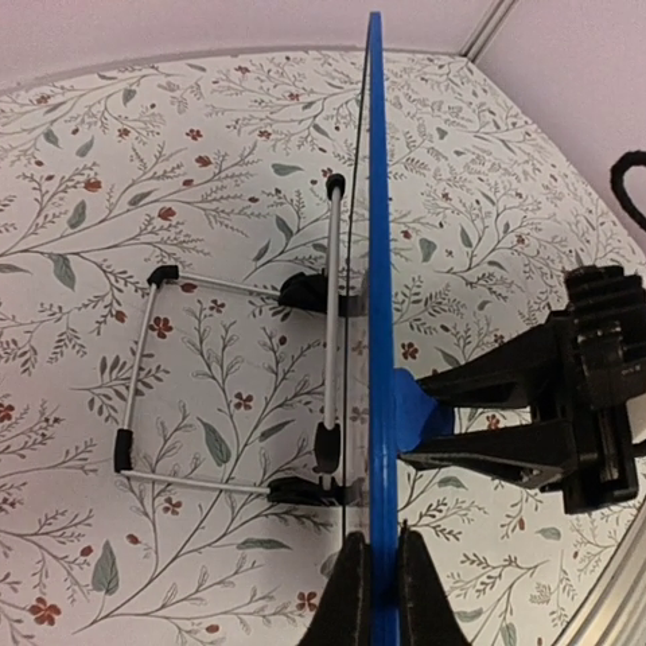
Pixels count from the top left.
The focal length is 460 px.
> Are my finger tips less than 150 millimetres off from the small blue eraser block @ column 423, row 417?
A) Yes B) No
A) Yes
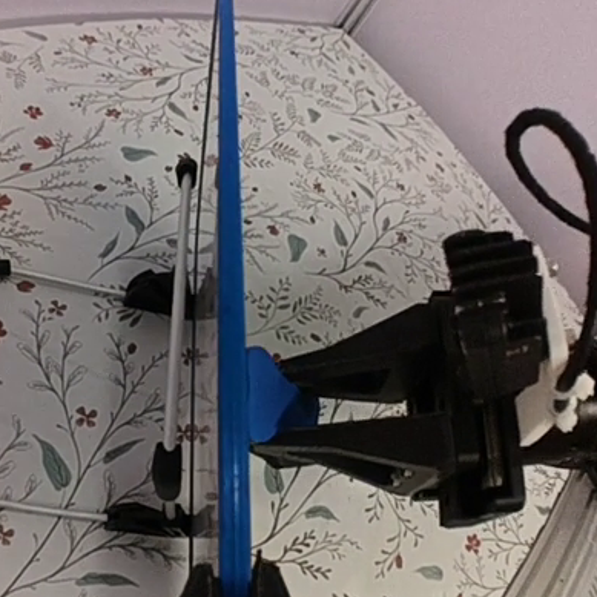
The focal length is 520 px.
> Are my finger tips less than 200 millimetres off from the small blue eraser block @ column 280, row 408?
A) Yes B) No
A) Yes
